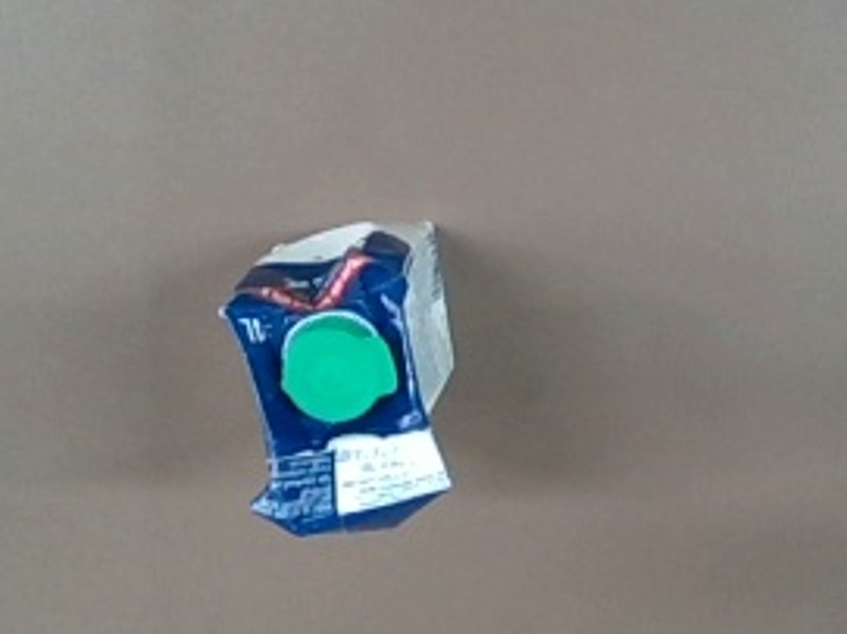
how wide would u say the green cap at (335, 363) is
The physical width of the green cap at (335, 363) comes out to 3 centimeters.
